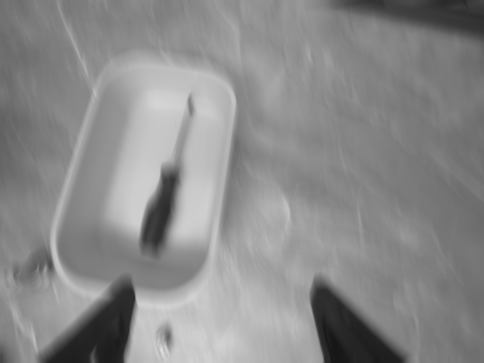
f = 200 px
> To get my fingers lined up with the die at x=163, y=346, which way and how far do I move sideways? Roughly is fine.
left by 7 cm
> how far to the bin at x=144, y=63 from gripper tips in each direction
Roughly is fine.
left by 10 cm, up by 9 cm, forward by 22 cm
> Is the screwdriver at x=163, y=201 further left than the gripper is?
yes
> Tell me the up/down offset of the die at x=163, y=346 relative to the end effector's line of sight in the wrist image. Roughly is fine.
down by 18 cm
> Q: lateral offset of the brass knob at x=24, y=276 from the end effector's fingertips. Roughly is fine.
left by 23 cm
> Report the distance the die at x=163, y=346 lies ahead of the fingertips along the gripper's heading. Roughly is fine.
6 cm
